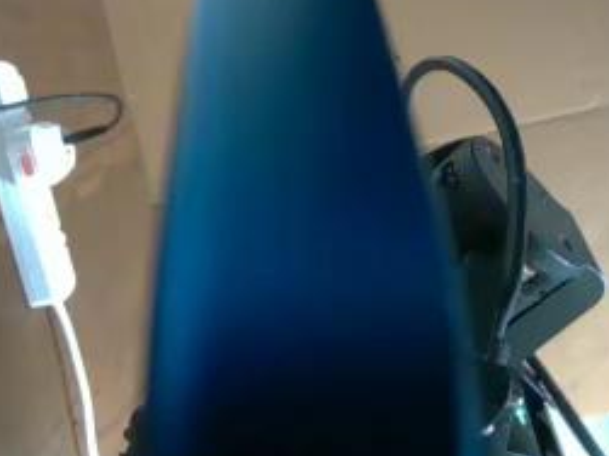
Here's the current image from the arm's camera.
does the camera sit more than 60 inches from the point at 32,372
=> No.
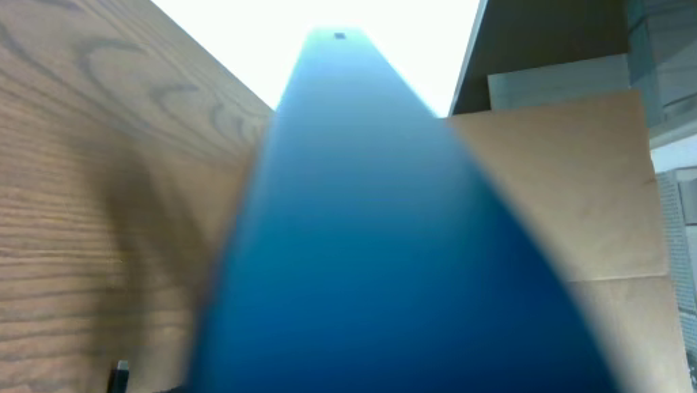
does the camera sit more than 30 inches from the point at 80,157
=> No.
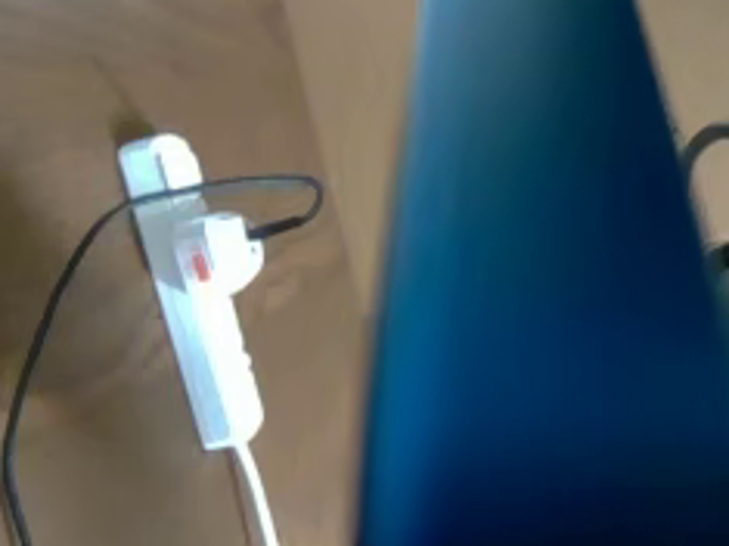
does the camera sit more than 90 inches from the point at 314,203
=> No.
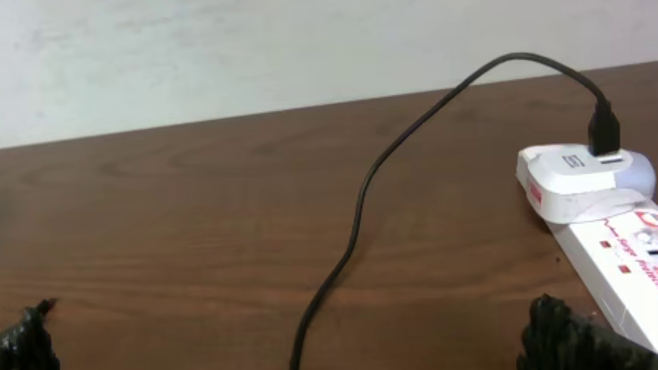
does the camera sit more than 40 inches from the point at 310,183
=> No.
